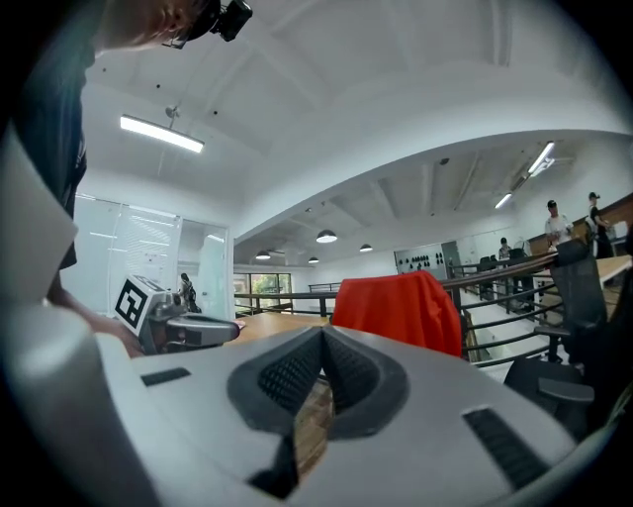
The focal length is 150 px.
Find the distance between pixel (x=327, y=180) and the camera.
178 centimetres
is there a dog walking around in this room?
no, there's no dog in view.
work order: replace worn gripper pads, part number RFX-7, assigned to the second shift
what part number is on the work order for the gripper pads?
the part number is RFX-7.
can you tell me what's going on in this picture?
a fisheye view from a gripper shows a person leaning in at the left, a red cloth draped near a railing, and a bright office with chairs and a few people in the background.
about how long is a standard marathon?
a marathon is about 42.2 kilometres, or 26.2 miles.
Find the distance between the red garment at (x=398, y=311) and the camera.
36 centimetres
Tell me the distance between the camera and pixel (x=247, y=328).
118 centimetres
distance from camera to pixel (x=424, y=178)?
377 centimetres
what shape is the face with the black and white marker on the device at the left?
roughly square
